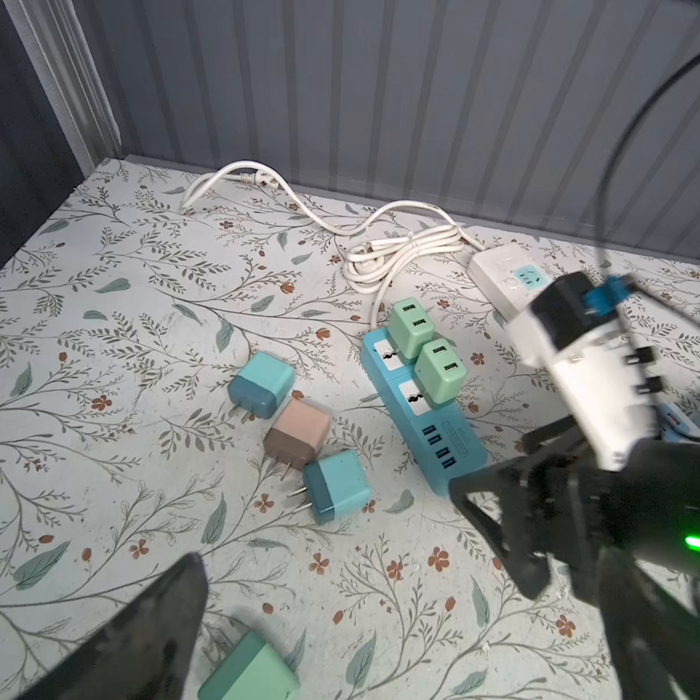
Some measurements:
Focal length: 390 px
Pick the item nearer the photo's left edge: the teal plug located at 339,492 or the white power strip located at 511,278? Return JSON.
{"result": "the teal plug"}

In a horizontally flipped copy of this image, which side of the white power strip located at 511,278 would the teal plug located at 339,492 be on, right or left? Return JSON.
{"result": "right"}

